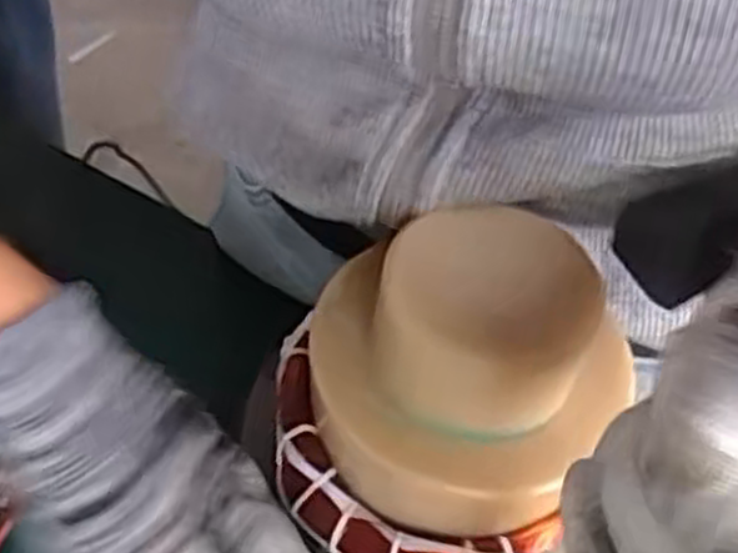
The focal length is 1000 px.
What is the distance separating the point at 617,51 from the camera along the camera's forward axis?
0.235 meters

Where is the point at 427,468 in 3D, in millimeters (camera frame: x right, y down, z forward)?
(19, 63, 329)

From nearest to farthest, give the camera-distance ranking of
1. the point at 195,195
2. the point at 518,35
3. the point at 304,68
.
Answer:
the point at 518,35
the point at 304,68
the point at 195,195

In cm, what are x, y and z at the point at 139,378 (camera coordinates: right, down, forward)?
(-7.8, 3.5, 33.2)

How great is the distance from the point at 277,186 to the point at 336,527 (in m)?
0.135

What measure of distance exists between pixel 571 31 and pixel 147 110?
63.43 inches

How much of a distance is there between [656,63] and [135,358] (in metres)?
0.192

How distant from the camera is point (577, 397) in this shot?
1.120 ft

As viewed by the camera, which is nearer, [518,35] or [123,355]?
[518,35]

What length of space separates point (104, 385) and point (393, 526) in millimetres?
110

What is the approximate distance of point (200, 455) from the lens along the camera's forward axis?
0.331 meters

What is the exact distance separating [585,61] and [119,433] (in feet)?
0.601

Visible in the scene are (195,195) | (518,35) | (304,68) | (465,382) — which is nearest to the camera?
(518,35)

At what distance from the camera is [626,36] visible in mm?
231

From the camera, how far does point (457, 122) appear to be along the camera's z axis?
1.080ft

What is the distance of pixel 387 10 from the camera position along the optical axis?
0.245m

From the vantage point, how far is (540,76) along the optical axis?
252 millimetres

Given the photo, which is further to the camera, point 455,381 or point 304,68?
point 304,68

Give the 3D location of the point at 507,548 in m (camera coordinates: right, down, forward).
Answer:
(0.047, 0.093, 0.343)

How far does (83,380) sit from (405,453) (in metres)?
0.108

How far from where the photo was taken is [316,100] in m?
0.355

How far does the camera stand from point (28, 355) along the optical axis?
0.313m

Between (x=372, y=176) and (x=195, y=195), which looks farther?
(x=195, y=195)
